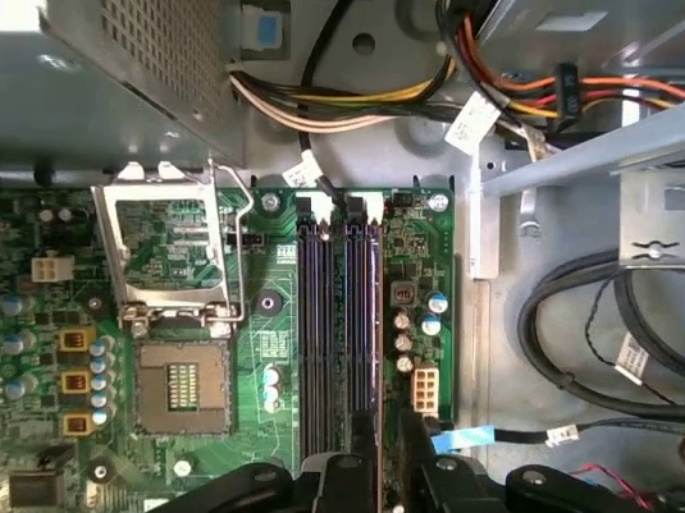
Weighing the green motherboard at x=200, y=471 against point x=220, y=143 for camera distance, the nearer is point x=220, y=143.
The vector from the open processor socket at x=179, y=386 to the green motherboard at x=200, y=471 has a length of 4 cm.
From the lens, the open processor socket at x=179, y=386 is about 22 cm away.
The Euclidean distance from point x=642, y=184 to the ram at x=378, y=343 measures 11 cm.
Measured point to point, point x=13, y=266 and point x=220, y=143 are 11 cm apart.
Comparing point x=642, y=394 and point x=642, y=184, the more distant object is point x=642, y=394.
